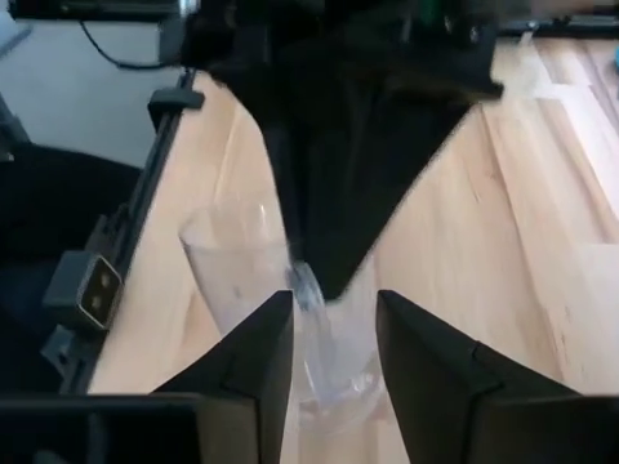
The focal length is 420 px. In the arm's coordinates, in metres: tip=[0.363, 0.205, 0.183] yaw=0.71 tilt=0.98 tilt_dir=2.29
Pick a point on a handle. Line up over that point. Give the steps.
Handle: pixel (311, 303)
Going straight down, the gripper lands at: (320, 440)
Error right in the picture ~ -0.008 m
Error up in the picture ~ 0.008 m
Picture right, in the arm's axes = (cos(yaw), sin(yaw)) = (cos(0.71), sin(0.71)) = (0.758, 0.652)
Picture up, in the arm's axes = (-sin(yaw), cos(yaw)) = (-0.652, 0.758)
Move = error right * picture right + error up * picture up = -0.008 * (0.758, 0.652) + 0.008 * (-0.652, 0.758) = (-0.011, 0.001) m
Target = tip + move = (0.363, 0.205) + (-0.011, 0.001) = (0.352, 0.206) m
Distance to move = sqrt((-0.011)**2 + 0.001**2) = 0.011 m
Lined up before moving (within 0.02 m)? 0.011 < 0.02, so yes
